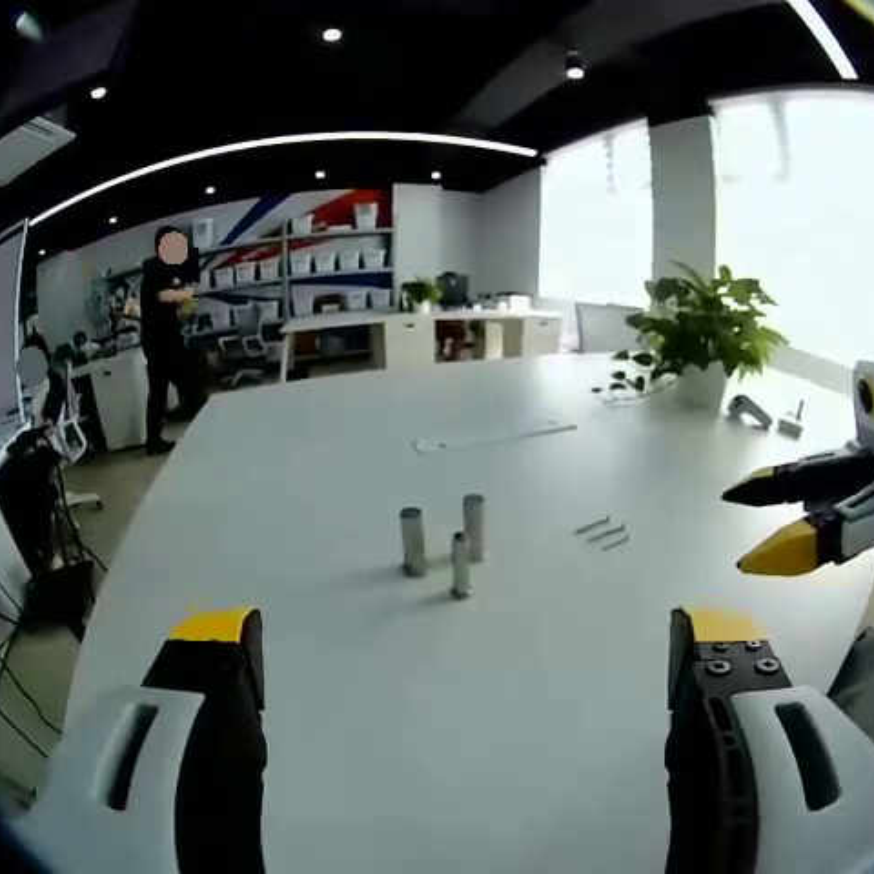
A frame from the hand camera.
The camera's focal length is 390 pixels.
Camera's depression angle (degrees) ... 22°
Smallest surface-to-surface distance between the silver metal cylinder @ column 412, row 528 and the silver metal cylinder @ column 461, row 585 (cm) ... 3.0 cm
